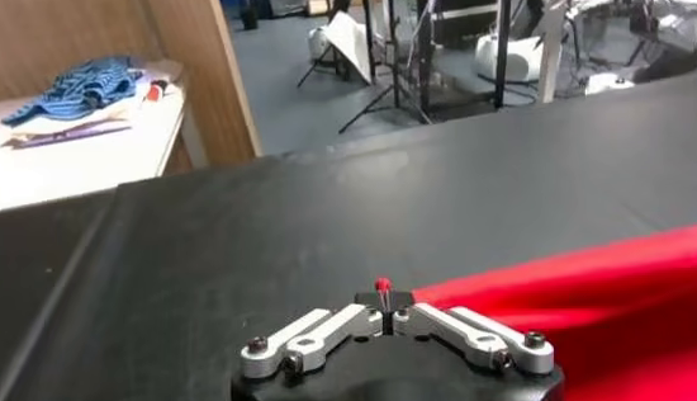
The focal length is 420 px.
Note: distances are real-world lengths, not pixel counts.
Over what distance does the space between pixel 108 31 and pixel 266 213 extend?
1.021 metres

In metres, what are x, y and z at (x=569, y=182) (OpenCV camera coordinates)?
(0.254, -0.021, 0.465)

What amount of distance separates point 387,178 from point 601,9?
4.614 feet

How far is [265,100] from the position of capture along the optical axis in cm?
314.8

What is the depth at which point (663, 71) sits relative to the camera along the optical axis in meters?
1.923

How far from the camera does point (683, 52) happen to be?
5.724 feet

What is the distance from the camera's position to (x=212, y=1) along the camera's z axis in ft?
2.739

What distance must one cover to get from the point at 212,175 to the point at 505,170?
384 millimetres

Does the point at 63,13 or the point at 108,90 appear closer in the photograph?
the point at 108,90

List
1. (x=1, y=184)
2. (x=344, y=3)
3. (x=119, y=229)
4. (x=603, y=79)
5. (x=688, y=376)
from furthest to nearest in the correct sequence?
(x=344, y=3)
(x=603, y=79)
(x=1, y=184)
(x=119, y=229)
(x=688, y=376)

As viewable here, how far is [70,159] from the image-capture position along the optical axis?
0.696 metres

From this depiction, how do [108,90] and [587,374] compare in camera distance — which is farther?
[108,90]

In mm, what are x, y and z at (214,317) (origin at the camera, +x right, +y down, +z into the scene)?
(-115, 101, 363)

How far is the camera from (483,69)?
2.938m

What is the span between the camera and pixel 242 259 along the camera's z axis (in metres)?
0.423

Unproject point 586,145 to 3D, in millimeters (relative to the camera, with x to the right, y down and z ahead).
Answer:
(311, -72, 528)

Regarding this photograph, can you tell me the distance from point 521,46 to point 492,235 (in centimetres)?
261.4

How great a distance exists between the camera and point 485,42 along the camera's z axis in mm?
2855

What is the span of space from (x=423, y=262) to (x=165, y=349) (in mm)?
232

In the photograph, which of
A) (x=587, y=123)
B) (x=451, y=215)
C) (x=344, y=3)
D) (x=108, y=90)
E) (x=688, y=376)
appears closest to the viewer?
(x=688, y=376)

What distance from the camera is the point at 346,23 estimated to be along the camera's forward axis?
3.201m

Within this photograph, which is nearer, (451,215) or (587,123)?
(451,215)

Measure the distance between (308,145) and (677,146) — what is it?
2.056 metres
